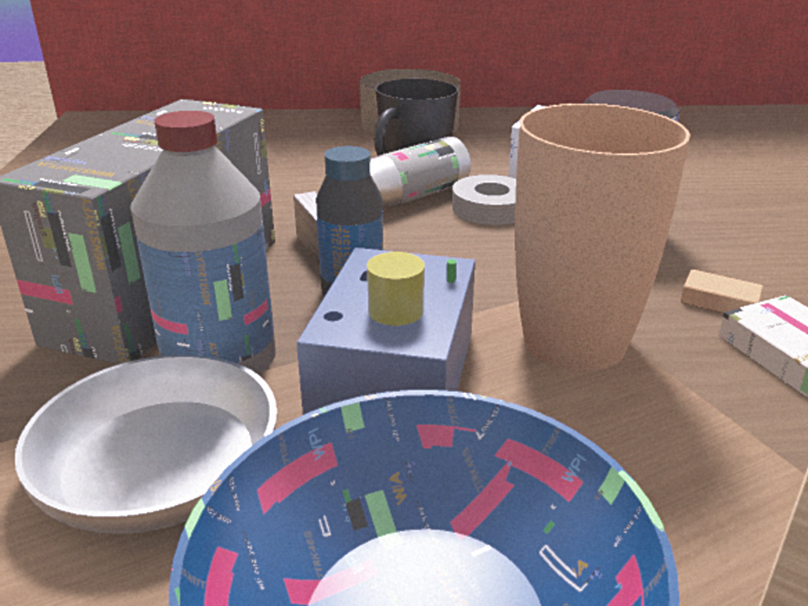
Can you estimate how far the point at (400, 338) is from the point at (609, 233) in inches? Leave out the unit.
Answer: 5
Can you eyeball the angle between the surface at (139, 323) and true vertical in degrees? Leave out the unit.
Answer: 0
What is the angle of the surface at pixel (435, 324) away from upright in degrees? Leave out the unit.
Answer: 90
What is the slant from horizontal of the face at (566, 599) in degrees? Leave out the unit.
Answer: 44
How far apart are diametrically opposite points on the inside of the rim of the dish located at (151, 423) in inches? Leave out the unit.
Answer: 5
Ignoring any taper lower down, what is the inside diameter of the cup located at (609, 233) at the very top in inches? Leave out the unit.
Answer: 4
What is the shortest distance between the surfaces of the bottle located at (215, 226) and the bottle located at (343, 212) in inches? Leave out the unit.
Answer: 2
